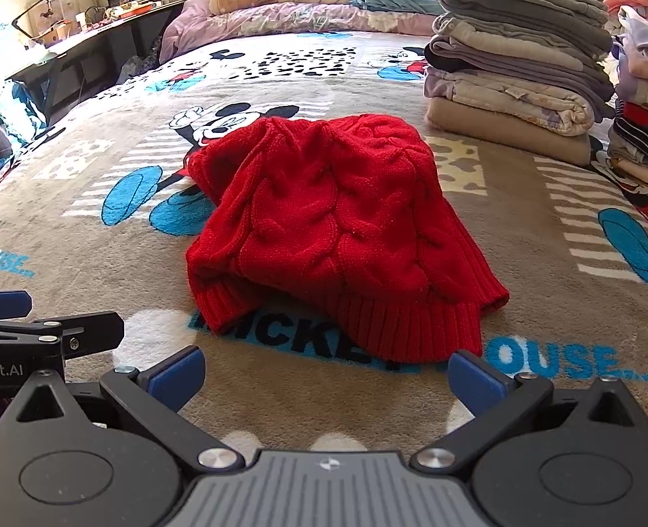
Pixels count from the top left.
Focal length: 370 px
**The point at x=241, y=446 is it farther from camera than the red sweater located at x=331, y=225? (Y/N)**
N

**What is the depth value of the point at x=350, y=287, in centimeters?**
23.4 cm

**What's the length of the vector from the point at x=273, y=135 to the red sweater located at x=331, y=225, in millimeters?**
89 mm

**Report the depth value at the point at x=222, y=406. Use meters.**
0.227 m

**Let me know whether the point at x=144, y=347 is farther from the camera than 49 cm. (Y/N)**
N

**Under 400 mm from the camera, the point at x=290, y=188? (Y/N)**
Y

